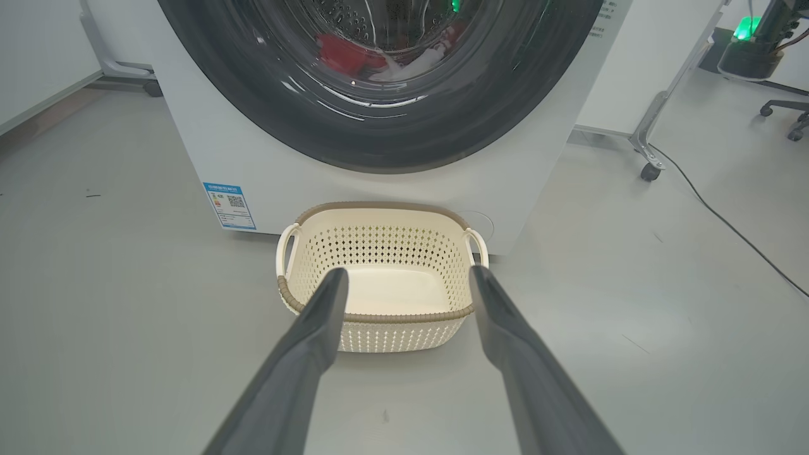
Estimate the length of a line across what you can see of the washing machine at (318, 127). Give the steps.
True size ≈ 58.3 cm
Endpoints: (177, 127), (572, 127)
Apparent size = 572 − 177 = 395 px
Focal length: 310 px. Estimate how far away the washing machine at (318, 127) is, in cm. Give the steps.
Depth = focal length × true size / apparent size = 310 × 58.3 / 395 = 45.8 cm
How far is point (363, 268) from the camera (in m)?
0.590
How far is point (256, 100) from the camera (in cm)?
39.9
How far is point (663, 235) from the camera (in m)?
0.792
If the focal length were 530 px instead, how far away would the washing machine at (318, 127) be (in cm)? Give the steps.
Depth = focal length × true size / apparent size = 530 × 58.3 / 395 = 78.2 cm
